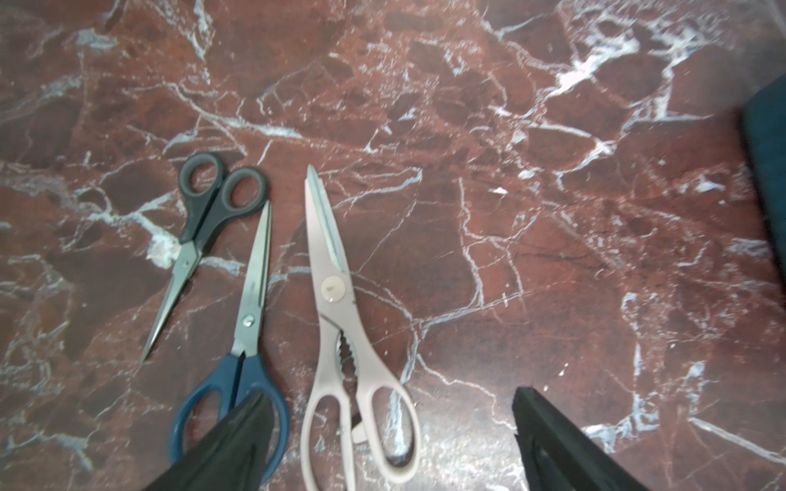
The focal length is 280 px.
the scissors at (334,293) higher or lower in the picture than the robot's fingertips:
Higher.
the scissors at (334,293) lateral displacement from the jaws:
4 cm left.
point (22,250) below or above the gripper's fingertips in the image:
Above.
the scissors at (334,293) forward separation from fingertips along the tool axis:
9 cm.
